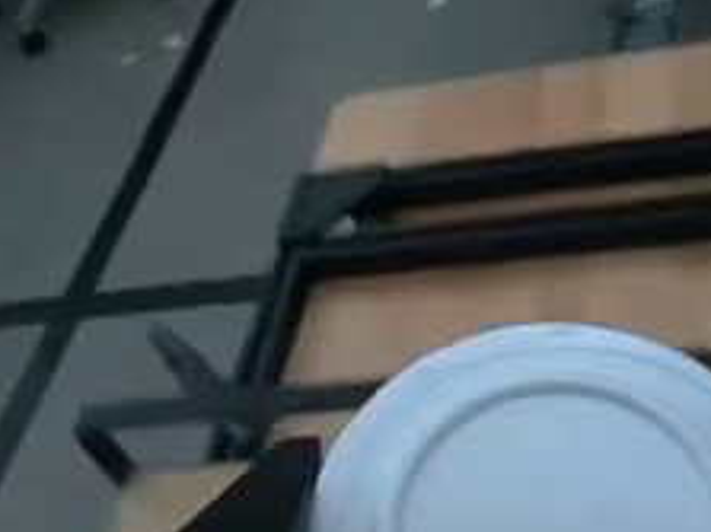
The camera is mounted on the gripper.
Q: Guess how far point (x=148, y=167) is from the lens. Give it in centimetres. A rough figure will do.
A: Roughly 236 cm from the viewpoint.
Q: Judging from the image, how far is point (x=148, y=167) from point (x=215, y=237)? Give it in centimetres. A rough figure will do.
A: Looks like 37 cm.
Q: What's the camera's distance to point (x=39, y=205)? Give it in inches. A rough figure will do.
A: Close to 94 in.
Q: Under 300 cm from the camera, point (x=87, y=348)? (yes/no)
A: Yes
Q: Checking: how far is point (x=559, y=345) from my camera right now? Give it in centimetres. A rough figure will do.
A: I'd estimate 9 cm.
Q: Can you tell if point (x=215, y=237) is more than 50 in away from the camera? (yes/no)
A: Yes
